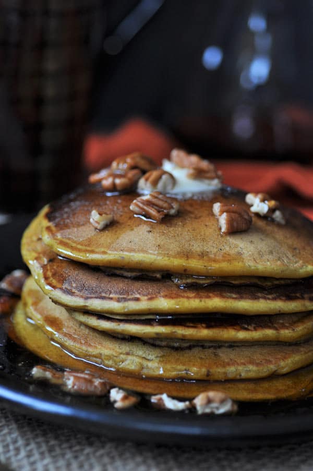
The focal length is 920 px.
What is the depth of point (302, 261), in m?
0.326
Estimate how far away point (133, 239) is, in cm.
32.1
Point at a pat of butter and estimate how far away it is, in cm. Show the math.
Pixel: (188, 182)
Opposite edges: (161, 167), (215, 190)
Size in pixels = √((215 - 161)² + (190 - 167)²) = 59 px
Physical size ≈ 2.3 cm
Distance from the camera = focal length × physical size / size in pixels = 920 × 2.3 / 59 = 35.9 cm
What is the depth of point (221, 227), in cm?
32.9
